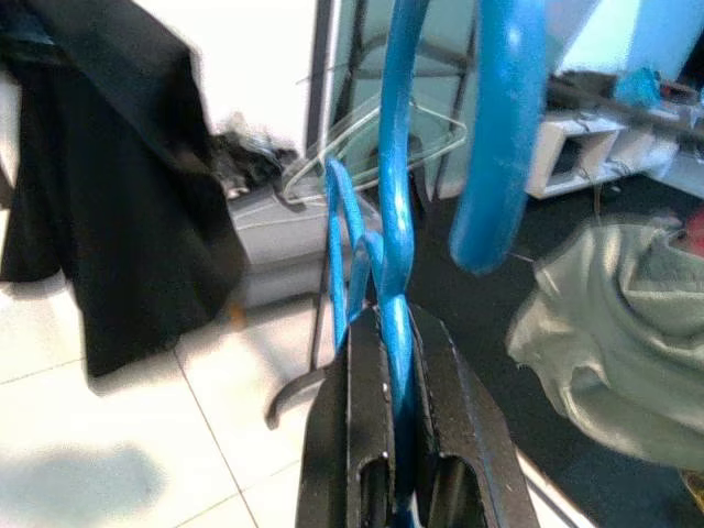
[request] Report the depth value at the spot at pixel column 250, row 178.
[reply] 125.0 centimeters
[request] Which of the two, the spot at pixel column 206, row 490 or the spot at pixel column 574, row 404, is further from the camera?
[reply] the spot at pixel column 206, row 490
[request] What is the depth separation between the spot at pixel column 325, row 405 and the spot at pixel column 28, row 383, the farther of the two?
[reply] 94.1 centimeters
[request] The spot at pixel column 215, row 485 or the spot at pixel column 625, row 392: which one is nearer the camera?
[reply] the spot at pixel column 625, row 392
